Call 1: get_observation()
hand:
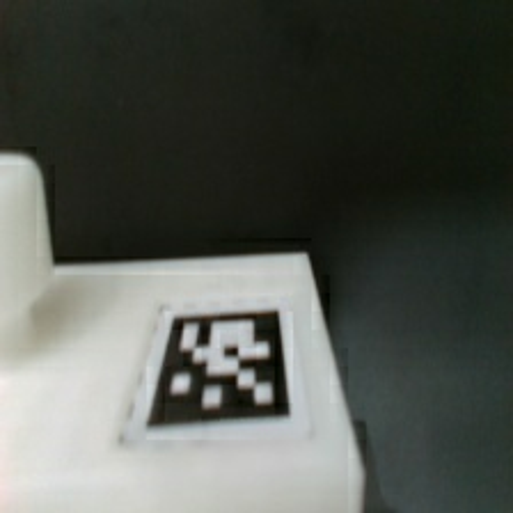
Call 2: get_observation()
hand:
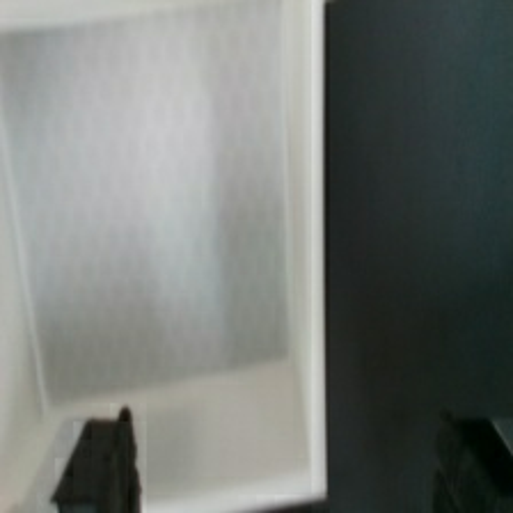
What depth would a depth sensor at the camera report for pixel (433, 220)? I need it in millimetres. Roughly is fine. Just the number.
142
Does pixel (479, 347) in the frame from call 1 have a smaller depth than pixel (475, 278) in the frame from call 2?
yes
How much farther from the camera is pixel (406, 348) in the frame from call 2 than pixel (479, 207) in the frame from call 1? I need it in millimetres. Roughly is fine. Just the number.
59
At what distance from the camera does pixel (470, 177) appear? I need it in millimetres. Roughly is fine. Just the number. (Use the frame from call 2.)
140
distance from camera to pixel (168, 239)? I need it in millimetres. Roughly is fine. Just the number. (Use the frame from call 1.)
91
